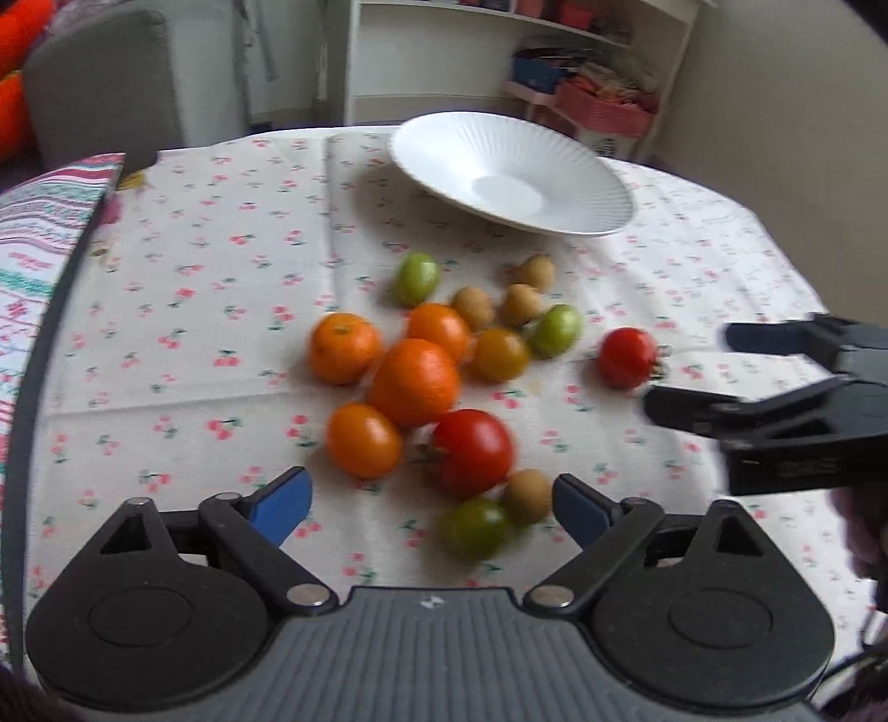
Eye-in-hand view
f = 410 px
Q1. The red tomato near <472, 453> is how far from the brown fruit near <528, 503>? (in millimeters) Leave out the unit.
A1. 34

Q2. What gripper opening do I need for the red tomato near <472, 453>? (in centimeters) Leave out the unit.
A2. 3.5

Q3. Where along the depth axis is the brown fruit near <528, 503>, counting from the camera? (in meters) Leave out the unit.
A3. 0.172

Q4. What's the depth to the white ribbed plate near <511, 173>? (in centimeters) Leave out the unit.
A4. 35.1

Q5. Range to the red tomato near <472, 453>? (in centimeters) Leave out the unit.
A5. 17.2

